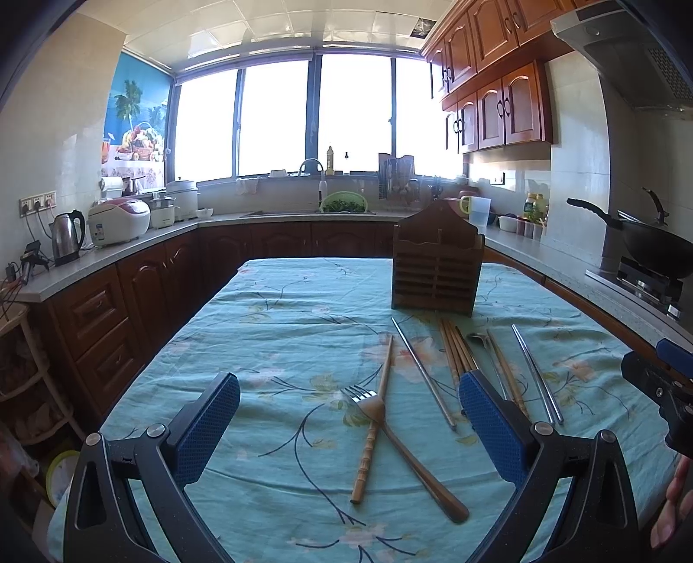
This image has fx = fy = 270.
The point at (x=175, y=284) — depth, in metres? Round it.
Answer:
1.15 metres
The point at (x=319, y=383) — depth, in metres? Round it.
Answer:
0.27 metres
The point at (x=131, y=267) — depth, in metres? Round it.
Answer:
0.81 metres
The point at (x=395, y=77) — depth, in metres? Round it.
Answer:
1.62 metres
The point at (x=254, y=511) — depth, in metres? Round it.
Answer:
0.13 metres
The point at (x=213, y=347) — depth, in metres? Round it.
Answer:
0.31 metres
